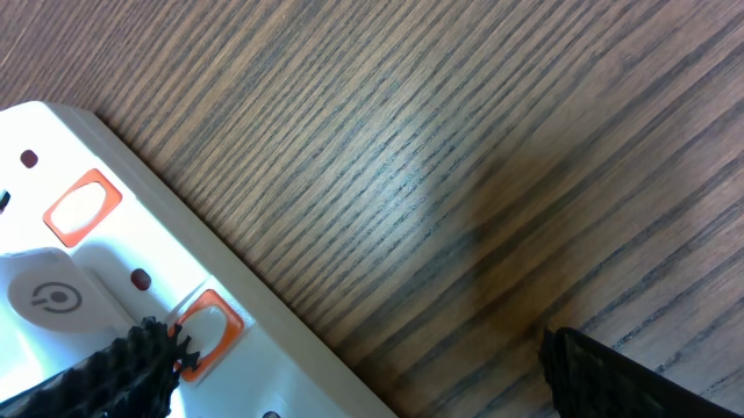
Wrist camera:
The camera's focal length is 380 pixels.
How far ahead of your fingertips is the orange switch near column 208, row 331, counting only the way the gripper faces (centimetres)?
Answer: 1.0 centimetres
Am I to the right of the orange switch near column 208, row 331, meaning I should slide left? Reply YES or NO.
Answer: YES
